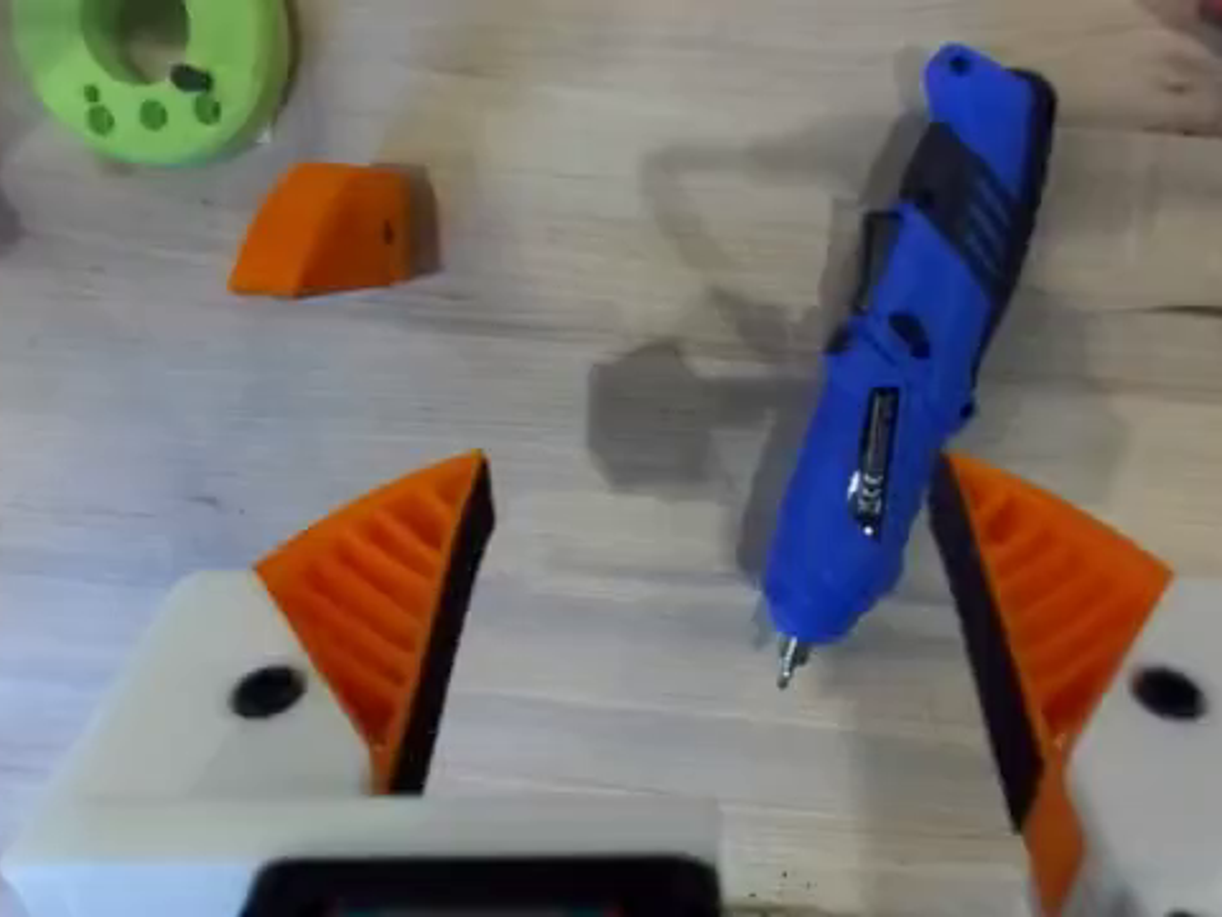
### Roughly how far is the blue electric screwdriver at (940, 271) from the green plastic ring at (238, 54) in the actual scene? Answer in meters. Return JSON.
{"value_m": 0.242}

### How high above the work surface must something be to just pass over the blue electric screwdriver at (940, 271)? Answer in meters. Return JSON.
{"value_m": 0.044}

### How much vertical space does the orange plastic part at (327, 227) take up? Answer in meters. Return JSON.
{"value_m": 0.087}

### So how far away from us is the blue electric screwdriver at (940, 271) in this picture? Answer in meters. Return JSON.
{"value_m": 0.297}

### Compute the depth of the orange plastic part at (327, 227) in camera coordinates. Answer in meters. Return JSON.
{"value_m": 0.271}

